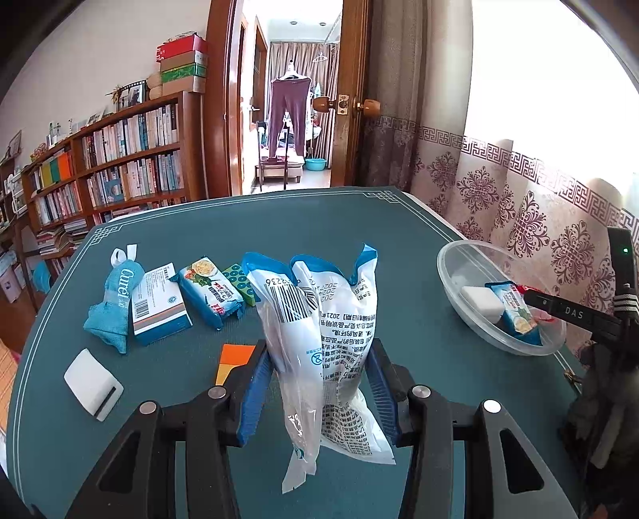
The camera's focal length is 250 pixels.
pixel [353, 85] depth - 48.7 cm
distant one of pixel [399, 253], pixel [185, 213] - Pixel [185, 213]
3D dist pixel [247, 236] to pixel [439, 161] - 69.3 cm
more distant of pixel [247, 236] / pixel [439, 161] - Pixel [439, 161]
